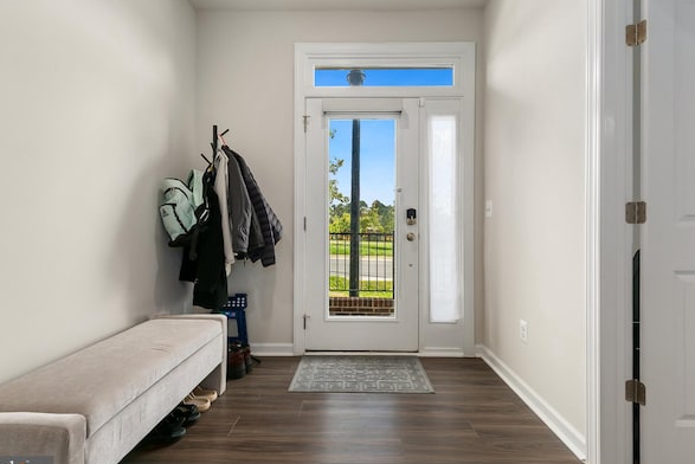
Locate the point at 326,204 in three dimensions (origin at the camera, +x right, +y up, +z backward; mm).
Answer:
(-174, 228, -3537)

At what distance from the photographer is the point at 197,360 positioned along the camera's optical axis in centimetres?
226

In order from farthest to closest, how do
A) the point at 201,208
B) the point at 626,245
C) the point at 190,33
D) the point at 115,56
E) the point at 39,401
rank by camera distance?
1. the point at 190,33
2. the point at 201,208
3. the point at 115,56
4. the point at 626,245
5. the point at 39,401

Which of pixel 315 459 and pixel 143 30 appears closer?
pixel 315 459

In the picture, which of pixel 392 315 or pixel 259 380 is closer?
pixel 259 380

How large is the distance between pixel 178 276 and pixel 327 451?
68.9 inches

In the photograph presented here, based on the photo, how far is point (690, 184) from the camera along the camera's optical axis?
1.76 metres

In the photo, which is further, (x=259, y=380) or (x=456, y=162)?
(x=456, y=162)

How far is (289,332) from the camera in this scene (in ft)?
11.5

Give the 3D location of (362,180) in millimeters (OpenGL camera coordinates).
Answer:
(127, 424, -3546)

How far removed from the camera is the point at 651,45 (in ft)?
5.76

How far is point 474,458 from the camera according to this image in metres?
1.92

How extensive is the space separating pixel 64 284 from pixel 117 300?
18.0 inches

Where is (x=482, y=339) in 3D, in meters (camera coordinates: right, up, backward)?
(1.09, -0.86, -3.47)

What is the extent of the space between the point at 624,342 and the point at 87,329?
2.41 metres

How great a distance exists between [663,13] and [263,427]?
261 centimetres

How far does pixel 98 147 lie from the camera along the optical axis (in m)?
2.17

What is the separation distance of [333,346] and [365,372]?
20.5 inches

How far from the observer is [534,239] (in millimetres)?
2481

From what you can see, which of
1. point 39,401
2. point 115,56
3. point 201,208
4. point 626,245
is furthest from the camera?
point 201,208

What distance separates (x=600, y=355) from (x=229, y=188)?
7.66 ft

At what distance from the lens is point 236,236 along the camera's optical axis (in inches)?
114

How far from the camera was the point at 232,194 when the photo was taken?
293cm
